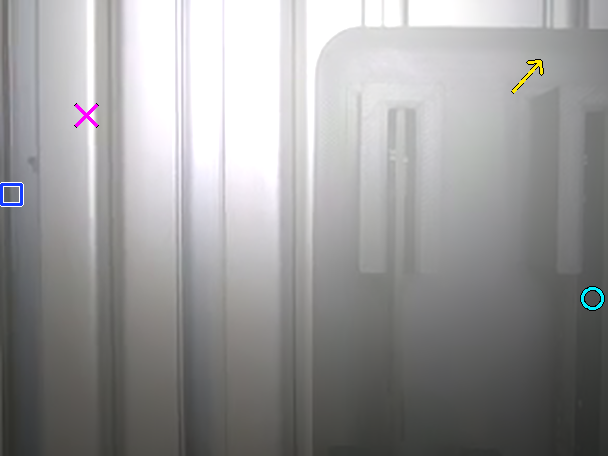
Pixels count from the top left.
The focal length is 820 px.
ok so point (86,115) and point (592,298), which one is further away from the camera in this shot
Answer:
Point (86,115)
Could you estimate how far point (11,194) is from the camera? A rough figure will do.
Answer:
186 mm
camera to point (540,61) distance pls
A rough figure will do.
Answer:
169 mm
